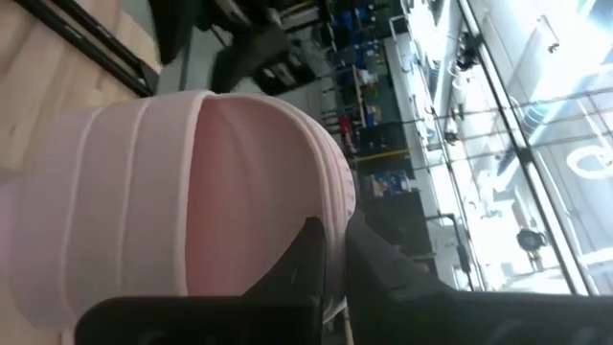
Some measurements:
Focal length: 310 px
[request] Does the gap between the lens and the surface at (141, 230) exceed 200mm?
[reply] Nope.
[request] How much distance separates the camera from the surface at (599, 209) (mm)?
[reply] About 2495mm.
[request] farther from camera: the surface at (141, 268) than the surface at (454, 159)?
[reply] Nope.
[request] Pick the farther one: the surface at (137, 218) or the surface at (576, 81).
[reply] The surface at (576, 81).
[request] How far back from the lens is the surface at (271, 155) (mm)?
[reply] About 119mm.
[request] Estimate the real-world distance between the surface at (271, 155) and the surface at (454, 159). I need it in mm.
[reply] About 4827mm.
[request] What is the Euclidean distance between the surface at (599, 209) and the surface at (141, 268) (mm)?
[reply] About 3436mm.
